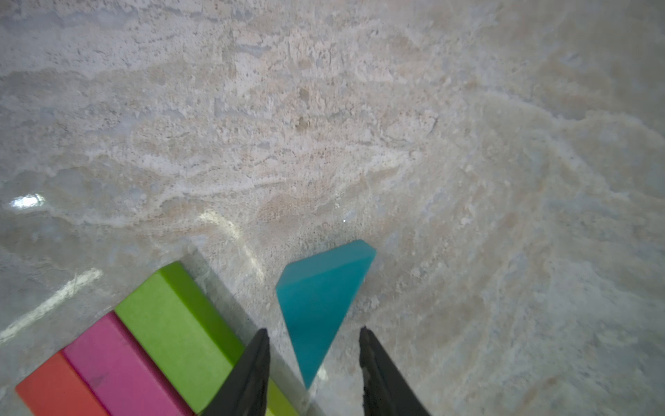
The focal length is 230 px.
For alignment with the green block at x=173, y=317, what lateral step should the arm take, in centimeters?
Left by 6.8 centimeters.

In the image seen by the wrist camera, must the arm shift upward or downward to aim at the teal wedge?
Up.

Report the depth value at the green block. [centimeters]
About 10.8 centimeters.

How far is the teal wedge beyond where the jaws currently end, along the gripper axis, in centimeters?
About 0.9 centimeters.

